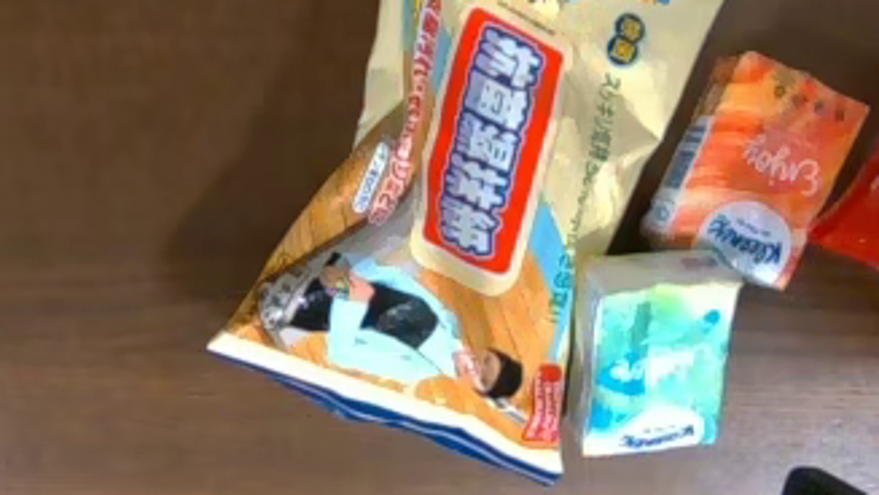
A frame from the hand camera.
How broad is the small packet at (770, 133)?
5.6 centimeters

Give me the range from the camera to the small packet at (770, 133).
31.5 centimeters

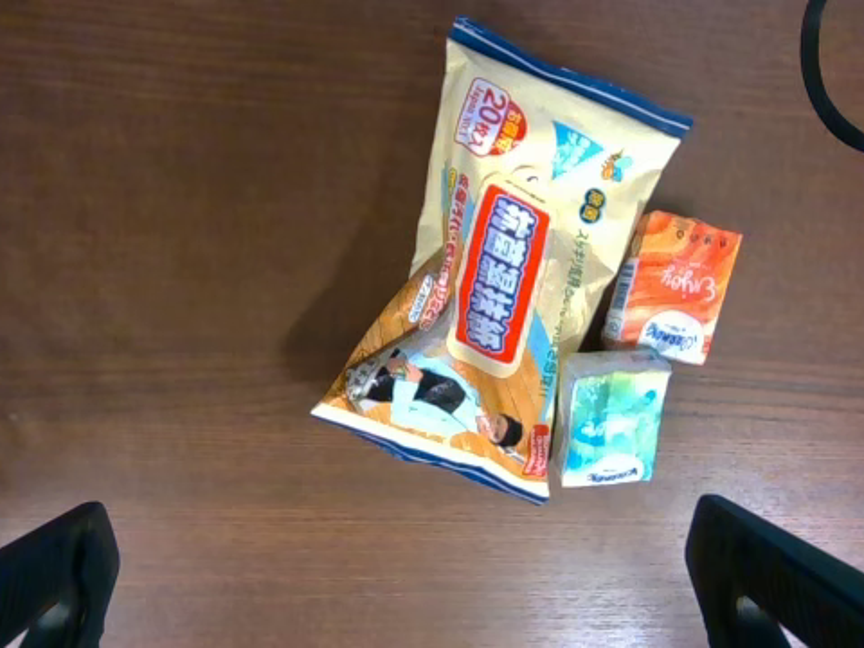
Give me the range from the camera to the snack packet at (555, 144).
30.0 centimeters

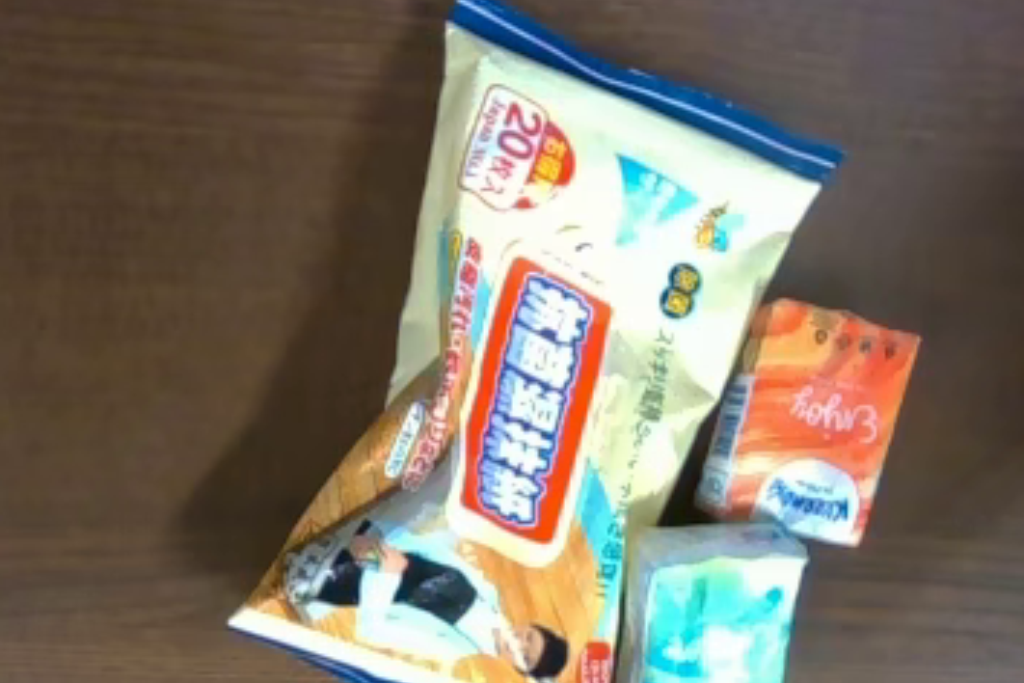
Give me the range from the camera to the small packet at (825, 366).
31.3 centimeters

